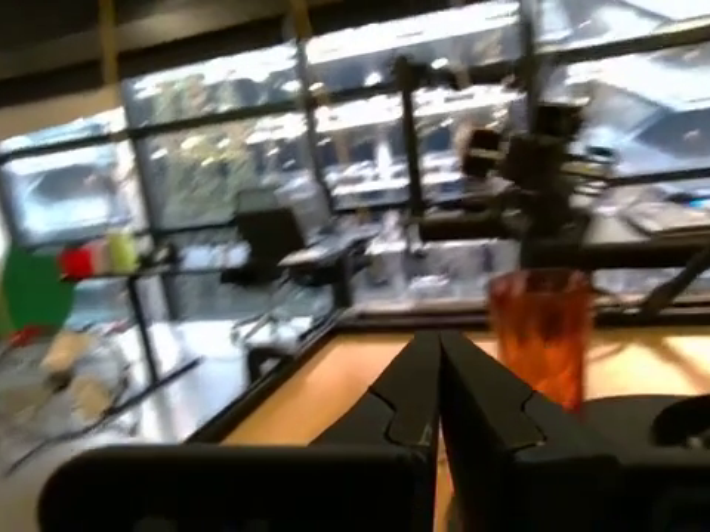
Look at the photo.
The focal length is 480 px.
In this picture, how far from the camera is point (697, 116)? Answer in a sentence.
Measured from the camera, point (697, 116) is 273.2cm away.
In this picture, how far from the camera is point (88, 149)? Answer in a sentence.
Measured from the camera, point (88, 149) is 407.0cm away.
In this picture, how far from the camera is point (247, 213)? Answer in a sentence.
Measured from the camera, point (247, 213) is 256.8cm away.
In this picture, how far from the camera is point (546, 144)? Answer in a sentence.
Measured from the camera, point (546, 144) is 54.4cm away.
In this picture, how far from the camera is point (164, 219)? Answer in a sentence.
Measured from the camera, point (164, 219) is 402.4cm away.
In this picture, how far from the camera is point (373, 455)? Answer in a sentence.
Measured from the camera, point (373, 455) is 3.4cm away.
